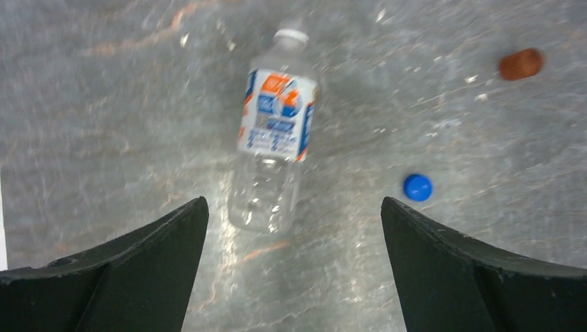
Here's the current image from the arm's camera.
> If you cut the photo vertically between the bottle at (282, 86) and the blue cap at (417, 183), would the blue cap at (417, 183) be on the right-hand piece?
yes
> From the camera's view, which side of the bottle at (282, 86) should you push, left or right, to slide it away from the blue cap at (417, 183)?
right
